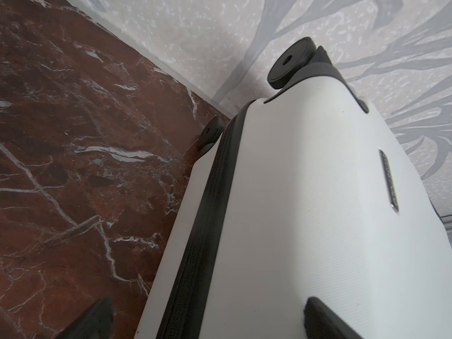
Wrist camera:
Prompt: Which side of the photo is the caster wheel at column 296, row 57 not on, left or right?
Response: Left.

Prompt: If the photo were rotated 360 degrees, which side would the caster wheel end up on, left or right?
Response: Right.

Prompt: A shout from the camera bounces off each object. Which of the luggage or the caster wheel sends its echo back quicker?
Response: The luggage.

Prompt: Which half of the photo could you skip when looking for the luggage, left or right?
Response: Left.

